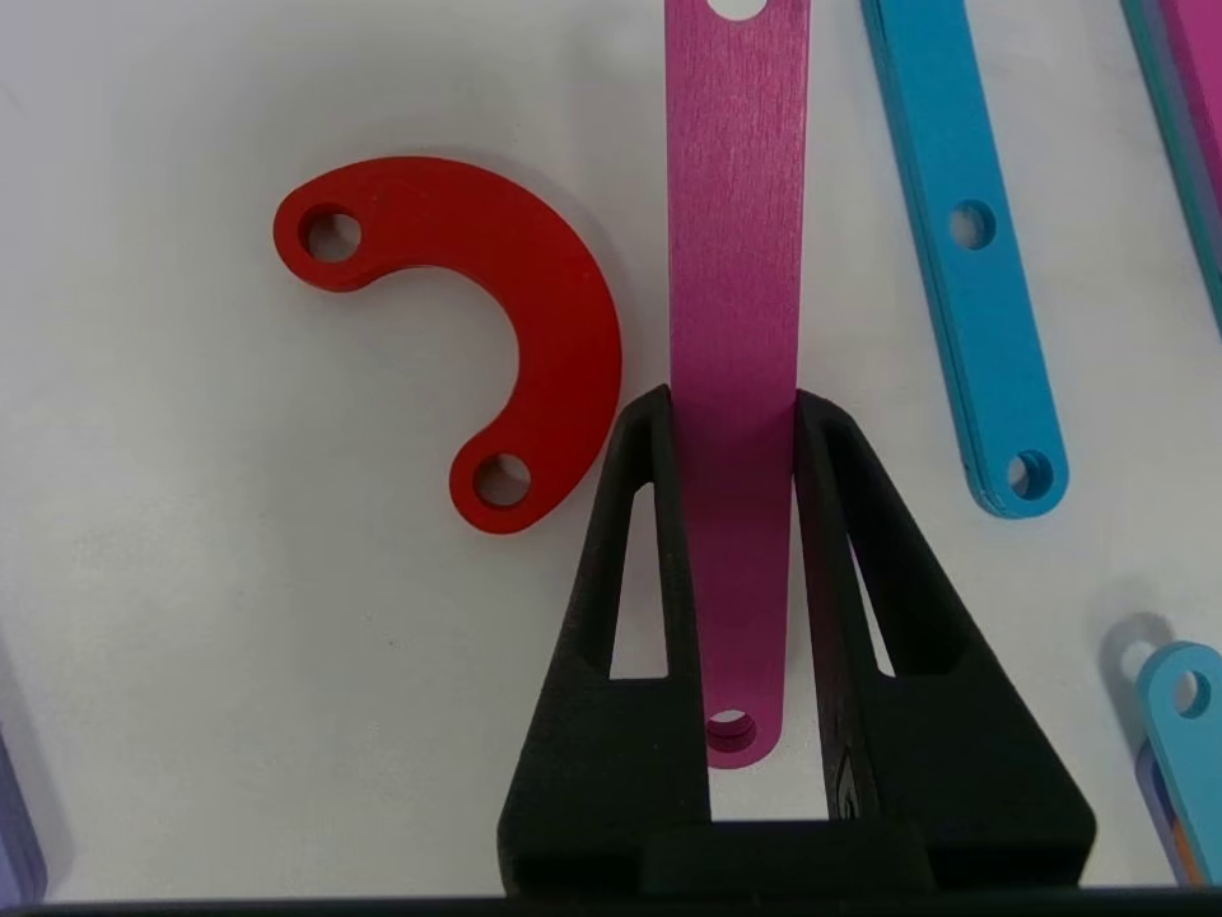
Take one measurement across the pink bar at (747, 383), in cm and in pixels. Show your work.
Physical size ≈ 1.8 cm
Edges: (671, 383), (794, 383)
Size in the image = 794 - 671 = 123 px
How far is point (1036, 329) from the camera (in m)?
0.166
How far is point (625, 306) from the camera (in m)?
0.157
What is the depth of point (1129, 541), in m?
0.178
